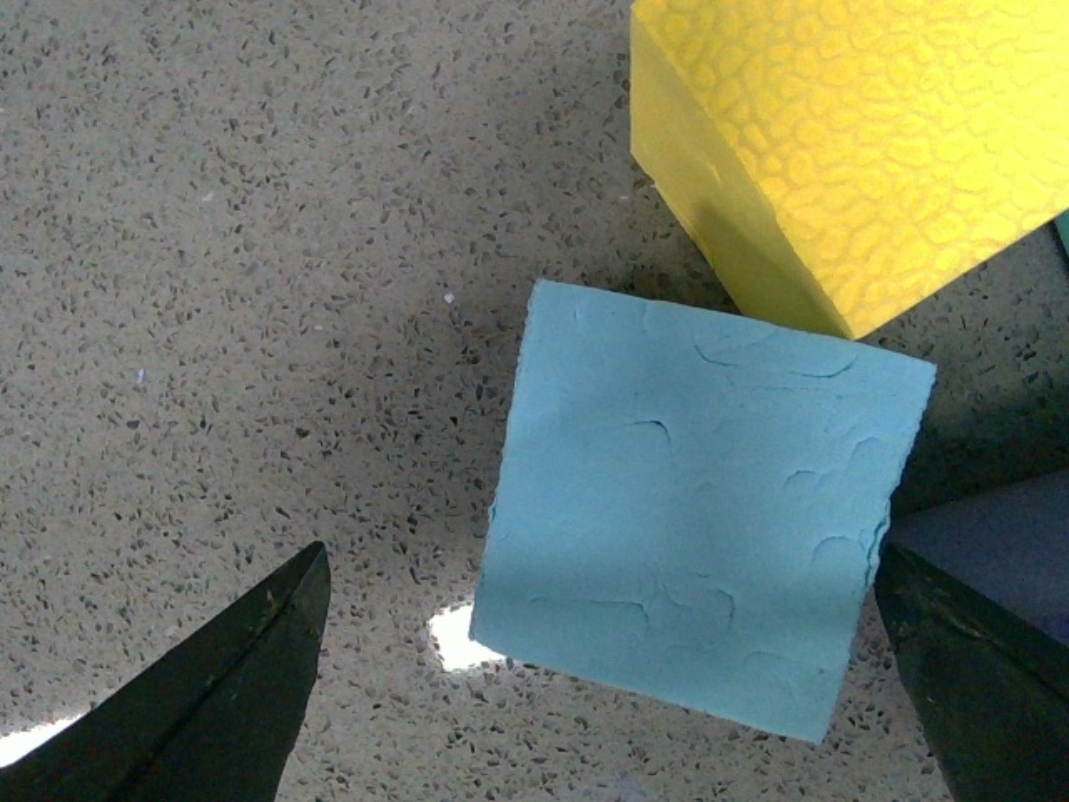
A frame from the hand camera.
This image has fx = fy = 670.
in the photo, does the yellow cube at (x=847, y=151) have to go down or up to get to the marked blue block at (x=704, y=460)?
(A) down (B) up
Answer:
(A) down
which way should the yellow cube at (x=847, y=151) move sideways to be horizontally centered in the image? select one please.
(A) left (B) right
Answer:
(A) left
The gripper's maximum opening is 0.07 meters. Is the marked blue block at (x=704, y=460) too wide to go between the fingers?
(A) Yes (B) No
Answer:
(B) No
